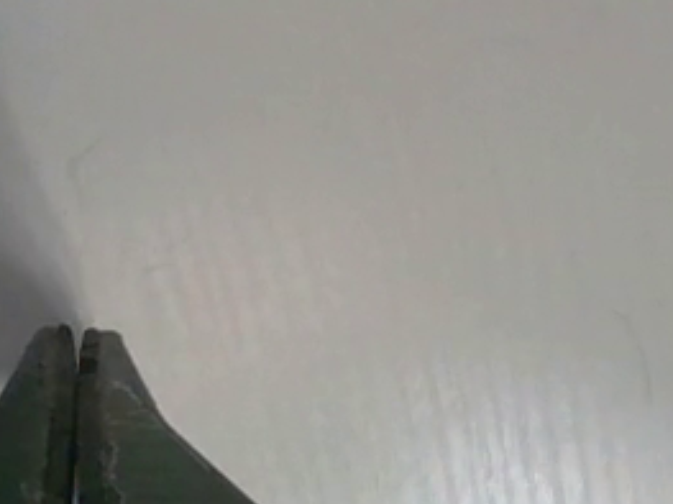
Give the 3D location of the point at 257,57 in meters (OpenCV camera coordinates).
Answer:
(-0.011, -0.027, 0.153)

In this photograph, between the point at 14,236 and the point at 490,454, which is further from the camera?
the point at 490,454

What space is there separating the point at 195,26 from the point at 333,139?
2.9cm

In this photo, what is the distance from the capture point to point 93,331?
14.4 centimetres

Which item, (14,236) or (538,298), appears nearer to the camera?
(14,236)

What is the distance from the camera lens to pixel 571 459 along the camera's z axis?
212mm

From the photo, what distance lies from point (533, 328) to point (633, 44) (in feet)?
0.16

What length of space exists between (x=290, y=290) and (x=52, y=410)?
0.207ft

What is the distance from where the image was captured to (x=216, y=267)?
0.16 m

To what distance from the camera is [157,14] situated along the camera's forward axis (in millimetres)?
143

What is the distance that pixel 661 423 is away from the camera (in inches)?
8.80

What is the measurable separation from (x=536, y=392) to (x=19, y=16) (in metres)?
0.11

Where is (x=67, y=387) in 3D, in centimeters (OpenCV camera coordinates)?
(-3.0, 1.5, 12.0)

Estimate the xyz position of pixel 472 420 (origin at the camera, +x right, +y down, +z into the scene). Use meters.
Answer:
(0.021, 0.028, 0.196)

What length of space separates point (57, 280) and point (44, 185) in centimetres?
1.3

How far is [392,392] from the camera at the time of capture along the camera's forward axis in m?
0.18

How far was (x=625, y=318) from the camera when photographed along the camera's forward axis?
8.27 inches

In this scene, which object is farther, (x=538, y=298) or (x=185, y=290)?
(x=538, y=298)

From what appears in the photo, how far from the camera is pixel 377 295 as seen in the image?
6.96 inches

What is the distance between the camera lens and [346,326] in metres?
0.17
